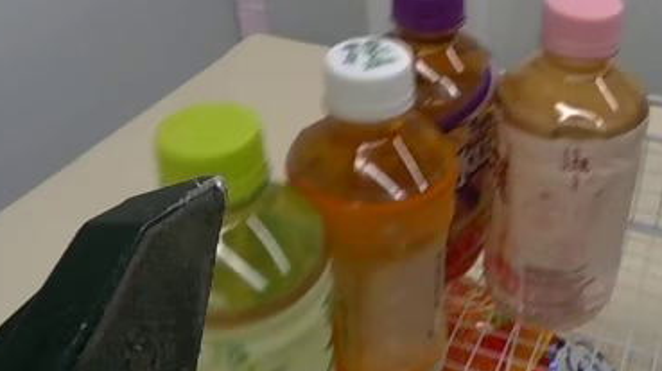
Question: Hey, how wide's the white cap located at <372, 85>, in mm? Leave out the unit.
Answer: 27

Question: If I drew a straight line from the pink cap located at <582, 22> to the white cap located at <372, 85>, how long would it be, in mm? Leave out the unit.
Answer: 77

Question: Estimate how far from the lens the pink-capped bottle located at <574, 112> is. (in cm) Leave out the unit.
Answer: 24.5

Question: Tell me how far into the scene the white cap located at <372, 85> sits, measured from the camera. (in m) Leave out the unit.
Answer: 0.205

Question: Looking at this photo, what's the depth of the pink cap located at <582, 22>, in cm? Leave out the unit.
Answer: 23.4

